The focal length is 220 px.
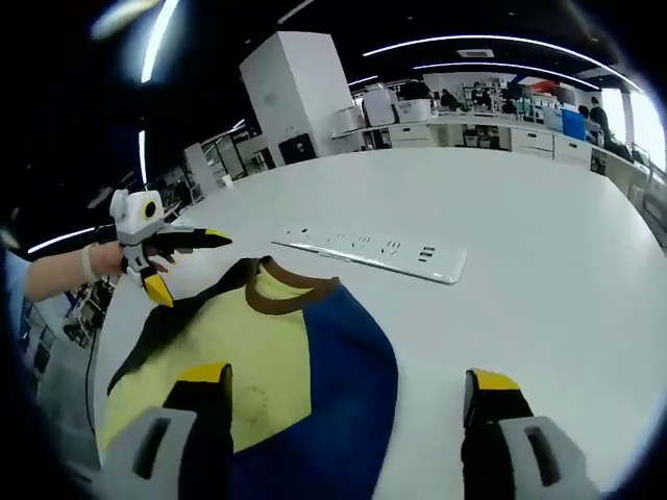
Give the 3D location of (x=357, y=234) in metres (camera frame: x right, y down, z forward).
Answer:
(0.017, -0.043, 0.299)

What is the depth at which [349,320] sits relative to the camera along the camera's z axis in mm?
177

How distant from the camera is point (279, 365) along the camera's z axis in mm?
166

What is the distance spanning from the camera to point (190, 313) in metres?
0.248

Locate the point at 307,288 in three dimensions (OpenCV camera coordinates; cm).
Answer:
(-4.0, 2.3, 23.1)

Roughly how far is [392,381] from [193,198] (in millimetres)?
5232

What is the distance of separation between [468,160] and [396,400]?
0.570 m

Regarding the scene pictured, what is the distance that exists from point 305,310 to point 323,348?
4.8cm

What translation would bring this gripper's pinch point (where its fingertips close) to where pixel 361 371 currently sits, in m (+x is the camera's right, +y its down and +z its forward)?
(-0.001, 0.016, 0.010)

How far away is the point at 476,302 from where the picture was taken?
0.164 meters

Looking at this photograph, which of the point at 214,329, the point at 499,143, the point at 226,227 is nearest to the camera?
the point at 214,329

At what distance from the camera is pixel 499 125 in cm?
122.6

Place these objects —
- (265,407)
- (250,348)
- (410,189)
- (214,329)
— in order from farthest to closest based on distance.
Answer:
(410,189), (214,329), (250,348), (265,407)

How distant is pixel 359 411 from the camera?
0.115m

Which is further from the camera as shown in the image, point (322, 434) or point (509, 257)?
point (509, 257)

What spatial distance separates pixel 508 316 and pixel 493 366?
1.89 inches

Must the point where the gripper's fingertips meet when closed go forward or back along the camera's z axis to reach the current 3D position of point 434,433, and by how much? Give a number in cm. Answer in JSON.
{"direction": "back", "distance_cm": 3.0}

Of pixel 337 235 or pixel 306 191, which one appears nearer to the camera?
pixel 337 235

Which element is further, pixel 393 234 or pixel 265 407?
pixel 393 234

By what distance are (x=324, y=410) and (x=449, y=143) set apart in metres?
2.932

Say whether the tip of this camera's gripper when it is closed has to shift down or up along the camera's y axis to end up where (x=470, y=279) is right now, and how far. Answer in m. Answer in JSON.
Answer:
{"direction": "up", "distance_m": 0.043}

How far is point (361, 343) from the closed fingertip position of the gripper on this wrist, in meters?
0.028

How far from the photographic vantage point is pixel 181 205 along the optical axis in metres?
3.794

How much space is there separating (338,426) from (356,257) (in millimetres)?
186

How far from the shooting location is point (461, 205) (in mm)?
293

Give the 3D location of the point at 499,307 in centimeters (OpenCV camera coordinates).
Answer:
(13.1, 3.5, 15.1)

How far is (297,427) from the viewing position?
0.360ft
